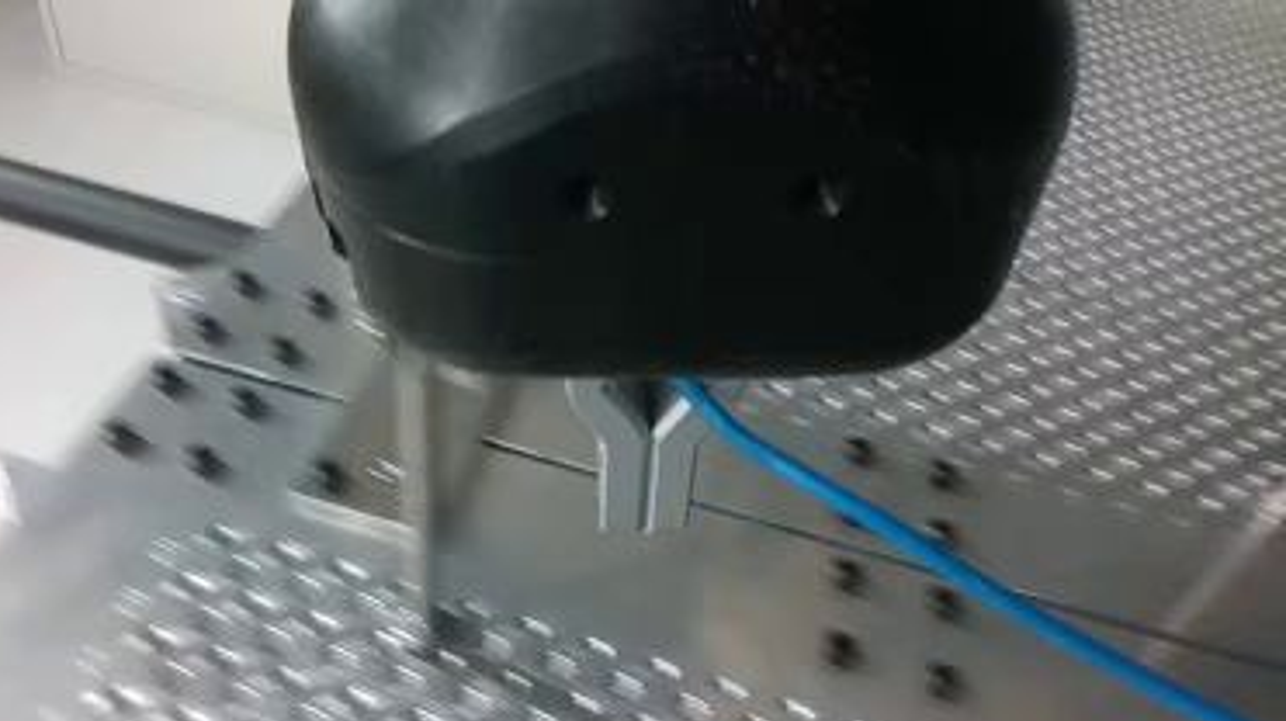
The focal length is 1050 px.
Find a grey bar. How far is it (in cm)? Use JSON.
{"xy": [119, 220], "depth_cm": 49.1}
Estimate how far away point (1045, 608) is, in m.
0.349
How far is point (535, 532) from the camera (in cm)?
34.8
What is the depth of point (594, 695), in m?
0.308
